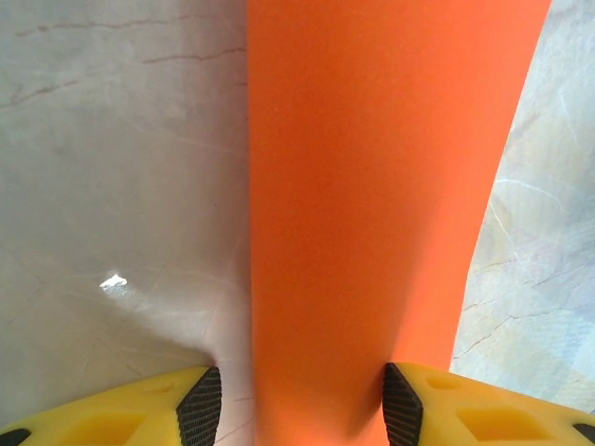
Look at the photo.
the orange strip located at (363, 182) camera range ... 8.3 centimeters.
Distance (the orange strip located at (363, 182), the point at (360, 146)) ... 0.8 centimeters.
range delta the point at (524, 21) minus the point at (360, 25) ... 2.6 centimeters.
